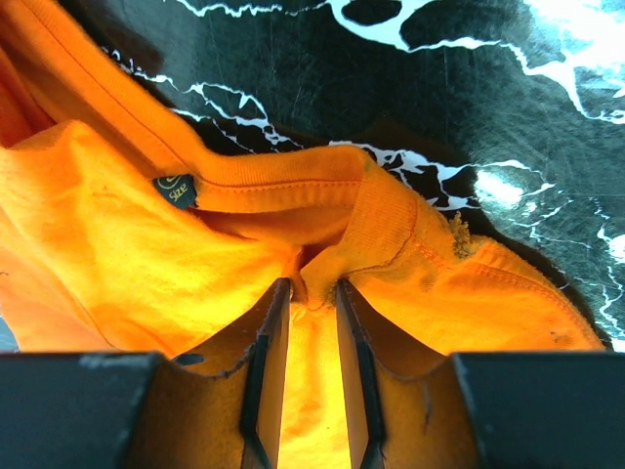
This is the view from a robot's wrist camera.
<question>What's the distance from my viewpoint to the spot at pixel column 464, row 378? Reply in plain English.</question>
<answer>Its depth is about 0.034m.</answer>
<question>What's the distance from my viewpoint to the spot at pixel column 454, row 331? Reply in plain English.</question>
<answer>Its depth is about 0.160m.</answer>
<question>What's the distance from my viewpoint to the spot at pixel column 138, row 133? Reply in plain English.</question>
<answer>Its depth is about 0.133m.</answer>
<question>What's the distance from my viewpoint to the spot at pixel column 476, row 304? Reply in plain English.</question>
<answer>Its depth is about 0.142m.</answer>
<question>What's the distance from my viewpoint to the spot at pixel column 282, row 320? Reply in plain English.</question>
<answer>Its depth is about 0.123m.</answer>
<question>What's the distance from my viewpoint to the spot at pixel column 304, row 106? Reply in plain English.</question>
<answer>Its depth is about 0.118m.</answer>
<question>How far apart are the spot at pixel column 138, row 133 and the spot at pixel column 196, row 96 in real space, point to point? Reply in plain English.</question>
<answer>About 0.026m, straight-line.</answer>
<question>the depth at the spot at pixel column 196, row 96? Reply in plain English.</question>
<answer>Its depth is about 0.126m.</answer>
